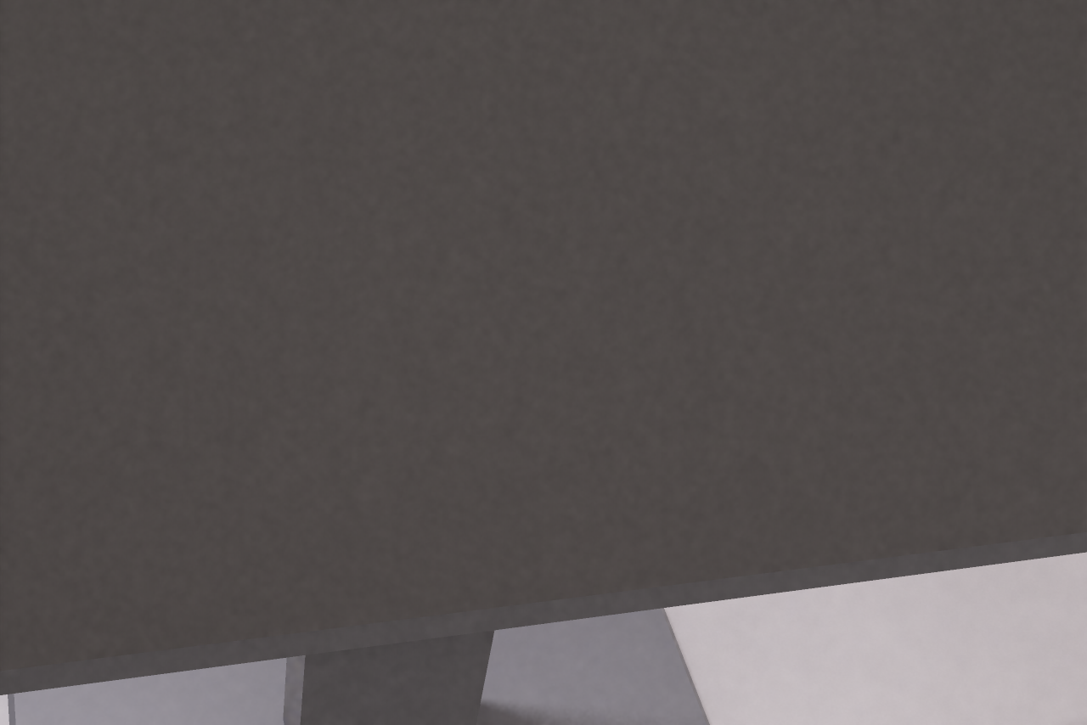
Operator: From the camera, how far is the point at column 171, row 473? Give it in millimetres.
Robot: 394
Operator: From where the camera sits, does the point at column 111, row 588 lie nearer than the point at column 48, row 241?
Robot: Nope.
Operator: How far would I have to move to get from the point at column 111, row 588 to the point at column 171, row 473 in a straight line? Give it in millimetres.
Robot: 43
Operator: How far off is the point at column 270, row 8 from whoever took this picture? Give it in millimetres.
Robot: 314
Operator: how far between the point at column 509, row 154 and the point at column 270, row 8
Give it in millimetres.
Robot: 63
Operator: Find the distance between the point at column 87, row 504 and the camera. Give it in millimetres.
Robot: 393
